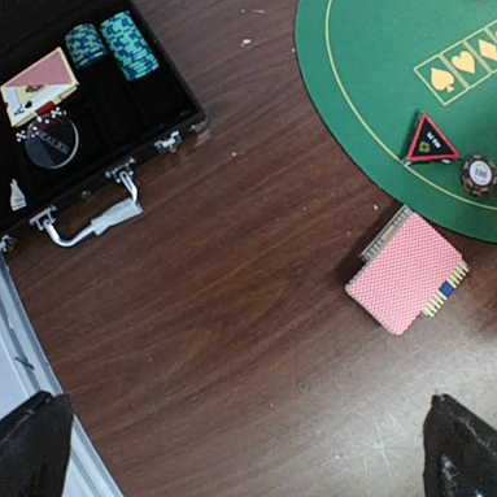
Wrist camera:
Along where the gripper points, the separation between its tips and the red-edged black triangular marker is 14 in.
Compared with the fingertips, the red-edged black triangular marker sits off to the side by 8 in right.
